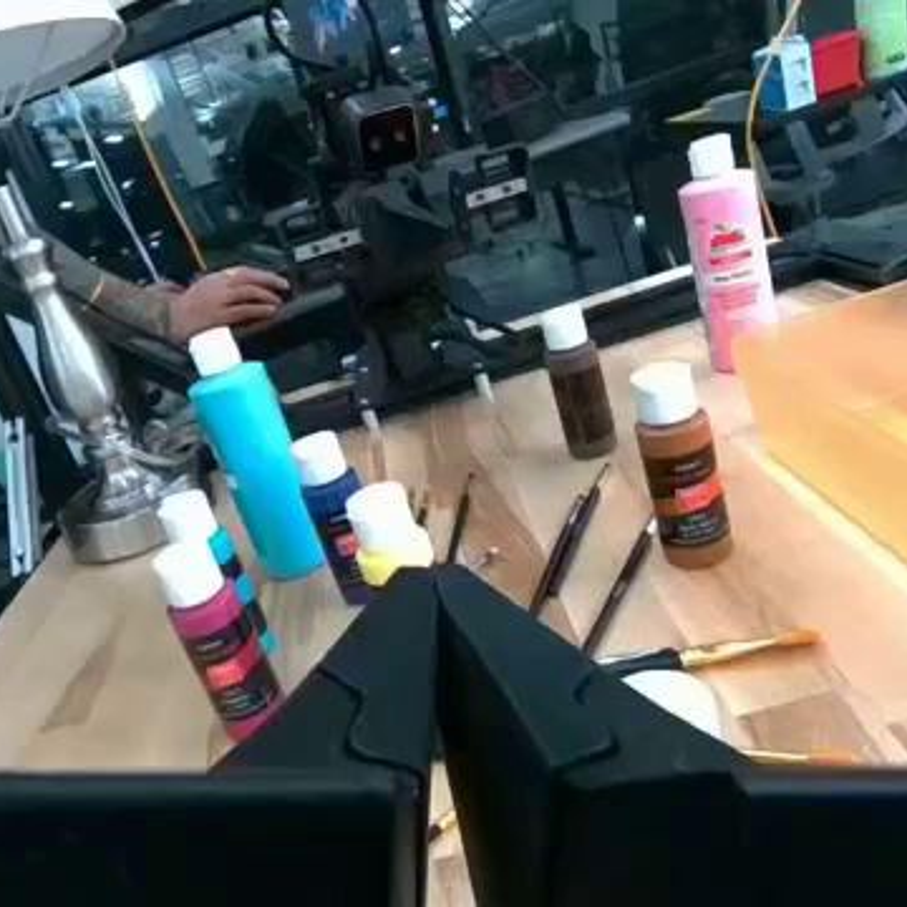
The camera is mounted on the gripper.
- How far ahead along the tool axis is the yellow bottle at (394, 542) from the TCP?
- approx. 22.3 centimeters
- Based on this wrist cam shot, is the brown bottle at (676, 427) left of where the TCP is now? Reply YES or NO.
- NO
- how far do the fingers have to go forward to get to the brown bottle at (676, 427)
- approx. 26.2 centimeters
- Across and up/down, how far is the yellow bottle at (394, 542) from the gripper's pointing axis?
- 0.2 centimeters right / 10.5 centimeters down
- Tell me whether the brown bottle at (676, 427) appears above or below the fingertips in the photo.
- above
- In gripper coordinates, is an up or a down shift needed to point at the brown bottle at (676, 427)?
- down
